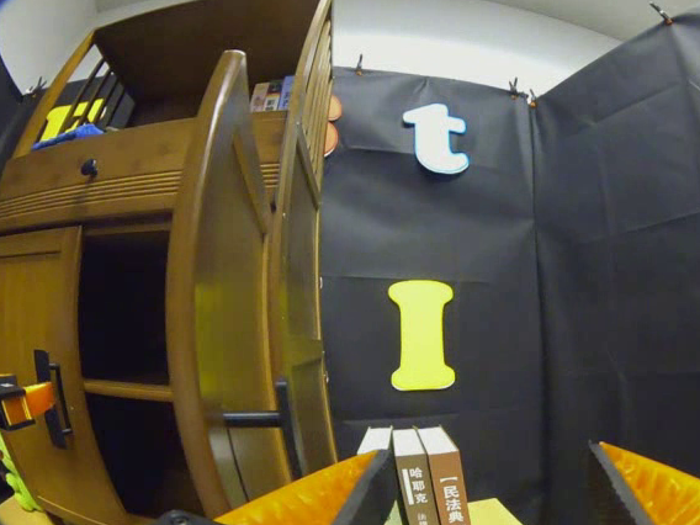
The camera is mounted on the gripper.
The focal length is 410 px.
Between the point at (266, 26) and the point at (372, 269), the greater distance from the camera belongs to the point at (372, 269).
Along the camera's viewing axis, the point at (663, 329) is 606 mm out.
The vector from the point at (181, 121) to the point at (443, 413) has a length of 965 mm.
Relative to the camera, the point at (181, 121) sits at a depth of 481 mm.
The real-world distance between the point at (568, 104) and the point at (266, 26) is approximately 915 mm.
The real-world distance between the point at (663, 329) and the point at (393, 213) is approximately 767 mm.
